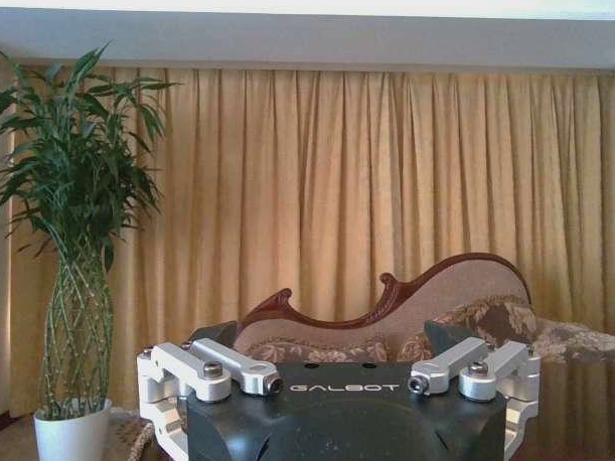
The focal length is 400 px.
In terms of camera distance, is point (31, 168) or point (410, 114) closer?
point (31, 168)

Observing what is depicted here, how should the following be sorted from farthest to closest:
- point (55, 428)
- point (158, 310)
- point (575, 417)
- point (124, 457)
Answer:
point (158, 310), point (124, 457), point (55, 428), point (575, 417)

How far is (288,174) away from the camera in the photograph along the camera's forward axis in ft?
8.921

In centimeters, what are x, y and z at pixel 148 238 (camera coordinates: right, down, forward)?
(-106.2, 5.1, 265.4)

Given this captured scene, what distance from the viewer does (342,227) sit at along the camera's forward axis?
2.732 m

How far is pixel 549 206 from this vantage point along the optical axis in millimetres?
2811

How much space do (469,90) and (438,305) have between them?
5.483 feet

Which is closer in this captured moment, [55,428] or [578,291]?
[55,428]

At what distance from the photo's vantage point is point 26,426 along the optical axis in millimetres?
2452

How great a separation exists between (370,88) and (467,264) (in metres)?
1.401

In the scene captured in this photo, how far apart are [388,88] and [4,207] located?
2661 millimetres

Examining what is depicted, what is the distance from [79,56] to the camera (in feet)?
7.956

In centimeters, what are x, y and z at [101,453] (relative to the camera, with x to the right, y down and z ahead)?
(-102.6, 110.9, 194.8)

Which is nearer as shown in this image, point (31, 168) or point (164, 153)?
point (31, 168)

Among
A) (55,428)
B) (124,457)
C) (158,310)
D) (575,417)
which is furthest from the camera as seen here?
(158,310)

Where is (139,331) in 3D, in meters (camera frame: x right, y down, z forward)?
(-1.105, 0.666, 2.598)

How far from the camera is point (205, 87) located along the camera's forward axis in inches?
107.59

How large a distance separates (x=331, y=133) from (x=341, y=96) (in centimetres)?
27.5

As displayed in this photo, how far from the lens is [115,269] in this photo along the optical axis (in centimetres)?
259.1

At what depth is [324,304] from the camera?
8.816 ft

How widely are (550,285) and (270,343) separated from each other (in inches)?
82.66

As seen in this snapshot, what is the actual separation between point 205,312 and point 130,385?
645mm

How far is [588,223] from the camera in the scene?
2.819 m
